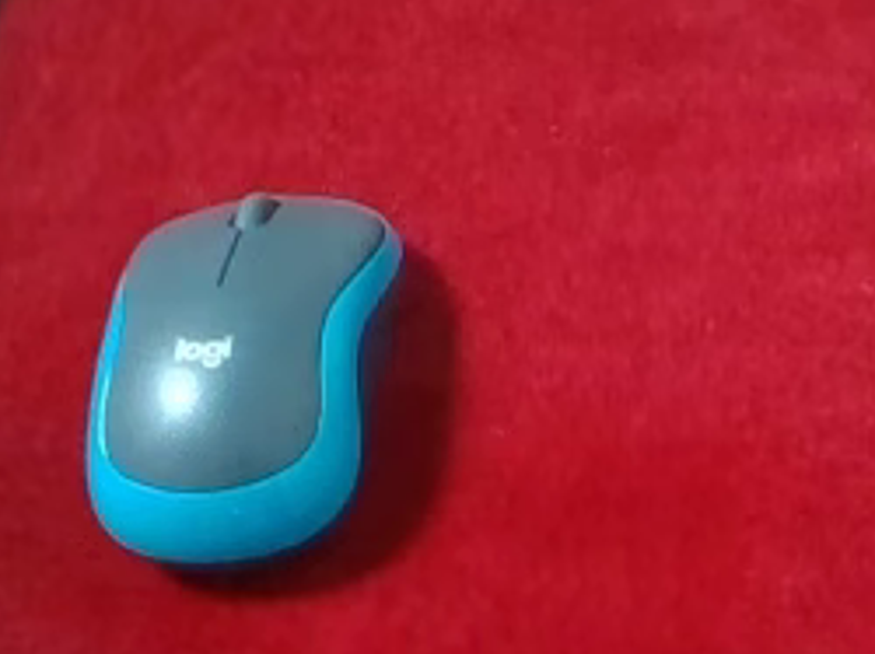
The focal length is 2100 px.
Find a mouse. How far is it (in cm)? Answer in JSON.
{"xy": [239, 347], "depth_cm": 41.8}
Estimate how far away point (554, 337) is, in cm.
46.0
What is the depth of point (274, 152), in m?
0.504
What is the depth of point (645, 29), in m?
0.517
